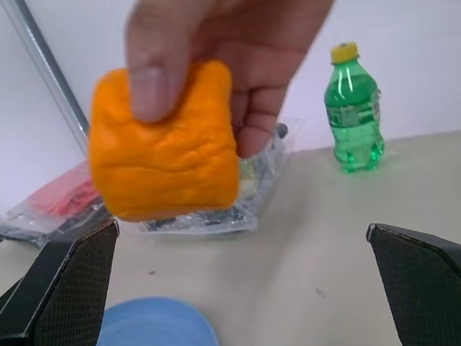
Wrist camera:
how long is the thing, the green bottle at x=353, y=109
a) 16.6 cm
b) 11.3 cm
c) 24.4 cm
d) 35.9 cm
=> a
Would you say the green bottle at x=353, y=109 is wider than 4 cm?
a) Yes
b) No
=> a
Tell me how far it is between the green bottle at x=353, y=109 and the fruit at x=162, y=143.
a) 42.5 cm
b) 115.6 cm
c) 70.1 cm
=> a
